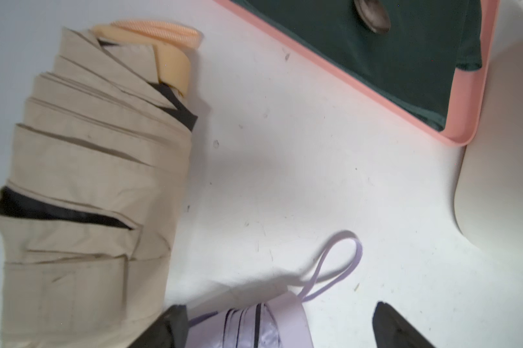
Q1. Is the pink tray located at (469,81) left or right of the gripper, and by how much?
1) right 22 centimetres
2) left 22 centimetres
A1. 1

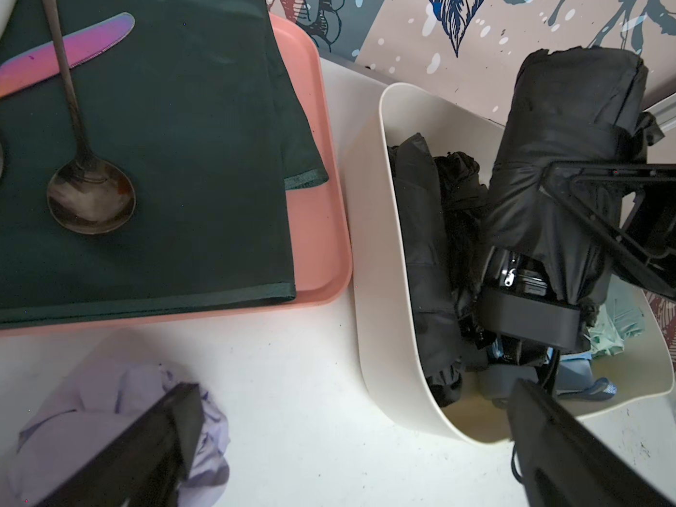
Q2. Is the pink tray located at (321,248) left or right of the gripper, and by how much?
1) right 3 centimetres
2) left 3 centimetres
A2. 2

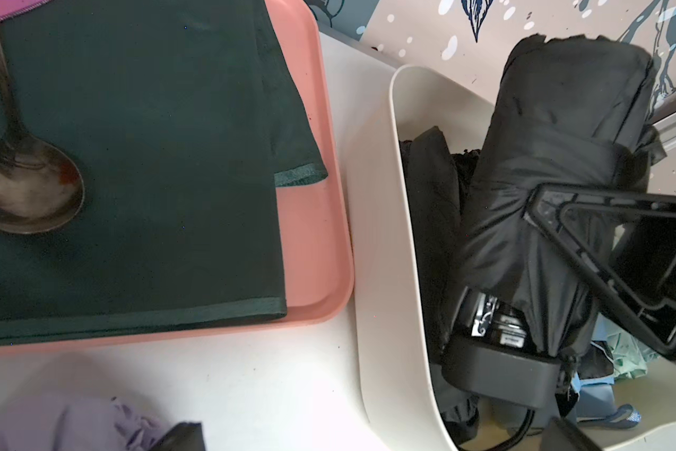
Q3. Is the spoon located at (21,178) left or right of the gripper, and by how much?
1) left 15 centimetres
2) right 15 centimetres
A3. 1

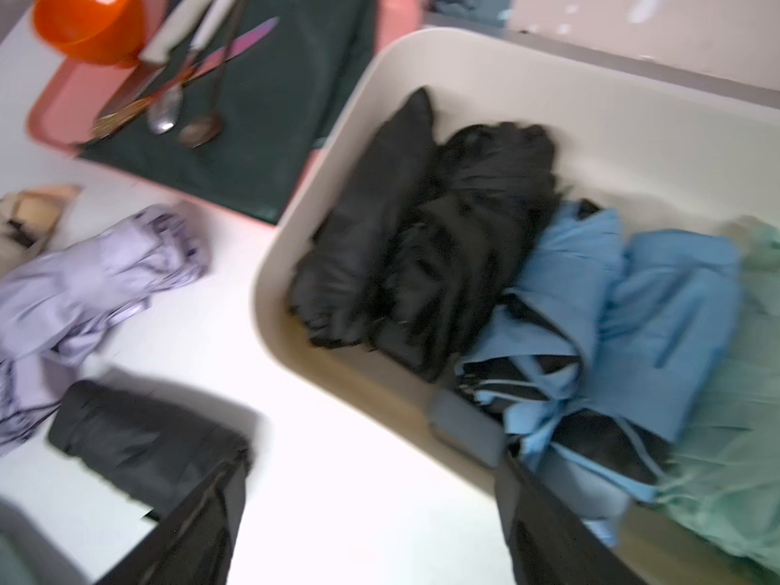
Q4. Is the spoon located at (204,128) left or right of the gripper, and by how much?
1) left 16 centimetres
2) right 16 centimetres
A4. 1

